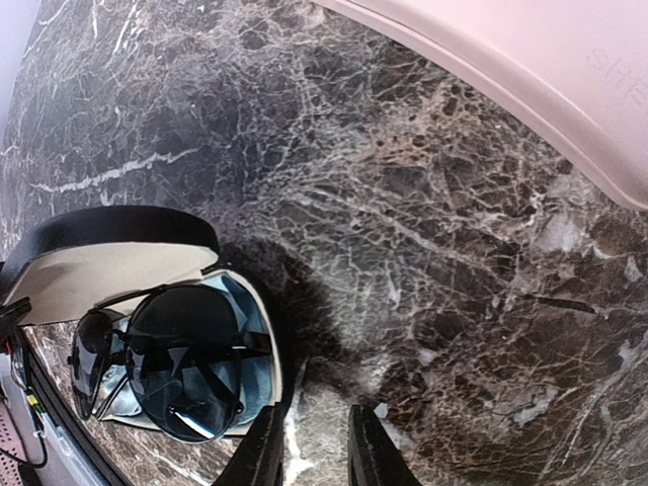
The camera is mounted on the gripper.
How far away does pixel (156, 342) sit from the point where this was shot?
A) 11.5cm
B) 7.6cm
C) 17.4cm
A
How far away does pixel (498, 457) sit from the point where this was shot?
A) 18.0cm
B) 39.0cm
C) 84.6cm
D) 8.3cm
D
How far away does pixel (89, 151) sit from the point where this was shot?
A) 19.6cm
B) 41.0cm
A
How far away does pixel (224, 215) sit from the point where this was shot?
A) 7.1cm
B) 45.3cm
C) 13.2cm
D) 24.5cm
C
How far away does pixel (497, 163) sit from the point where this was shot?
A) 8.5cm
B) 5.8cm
A
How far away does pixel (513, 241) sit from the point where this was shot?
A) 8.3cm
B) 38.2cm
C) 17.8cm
A
